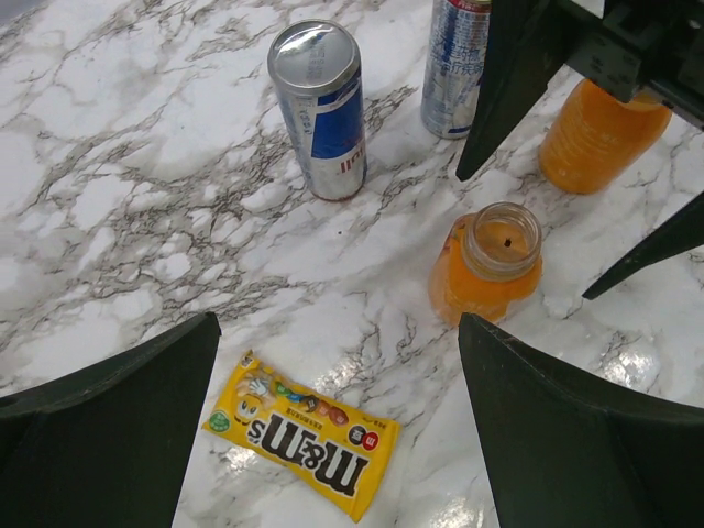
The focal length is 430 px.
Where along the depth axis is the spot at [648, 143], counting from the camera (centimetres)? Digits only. 27.8
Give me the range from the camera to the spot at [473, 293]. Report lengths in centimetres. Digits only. 24.2
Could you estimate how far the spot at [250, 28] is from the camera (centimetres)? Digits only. 41.8
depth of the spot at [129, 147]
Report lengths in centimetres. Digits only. 38.5
